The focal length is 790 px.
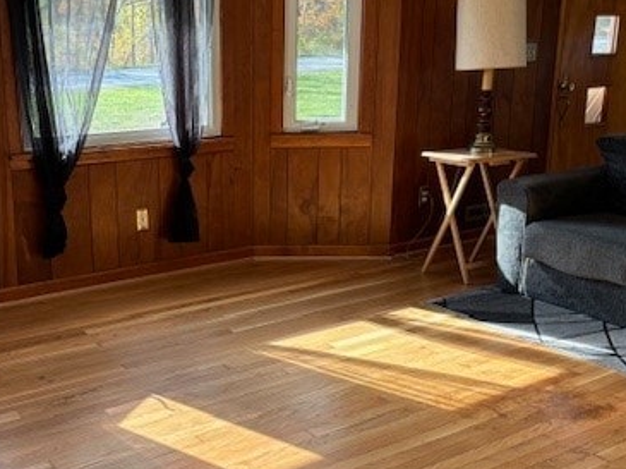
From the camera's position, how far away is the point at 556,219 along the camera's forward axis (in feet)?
13.4

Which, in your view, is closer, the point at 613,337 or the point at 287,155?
the point at 613,337

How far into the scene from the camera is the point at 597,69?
5675 millimetres

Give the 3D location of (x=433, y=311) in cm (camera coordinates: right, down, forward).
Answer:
(59, 38, 400)

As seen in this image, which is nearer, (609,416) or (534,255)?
(609,416)

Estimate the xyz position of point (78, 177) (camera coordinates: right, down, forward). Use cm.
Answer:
(-123, -30, 406)

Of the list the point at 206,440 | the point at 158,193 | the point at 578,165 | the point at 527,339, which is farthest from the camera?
the point at 578,165

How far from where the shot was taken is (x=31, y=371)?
3.15 meters

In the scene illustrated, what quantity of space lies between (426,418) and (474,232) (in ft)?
8.41

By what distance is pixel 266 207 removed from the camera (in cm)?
478

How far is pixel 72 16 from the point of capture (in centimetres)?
382

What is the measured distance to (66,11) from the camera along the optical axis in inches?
149

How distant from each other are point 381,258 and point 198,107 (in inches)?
57.2

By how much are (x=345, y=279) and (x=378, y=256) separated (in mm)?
465

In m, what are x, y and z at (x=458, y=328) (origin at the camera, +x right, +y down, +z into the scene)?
(0.67, 0.44, 3.77)

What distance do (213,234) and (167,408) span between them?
191cm

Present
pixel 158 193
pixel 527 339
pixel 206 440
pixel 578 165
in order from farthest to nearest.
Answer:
1. pixel 578 165
2. pixel 158 193
3. pixel 527 339
4. pixel 206 440

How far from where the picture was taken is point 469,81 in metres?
4.98

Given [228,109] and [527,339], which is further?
[228,109]

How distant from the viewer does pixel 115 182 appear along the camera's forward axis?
13.8 feet

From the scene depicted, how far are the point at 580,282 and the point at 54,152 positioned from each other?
8.59ft

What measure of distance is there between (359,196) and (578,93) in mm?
1875

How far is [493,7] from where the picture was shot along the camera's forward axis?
14.1 feet
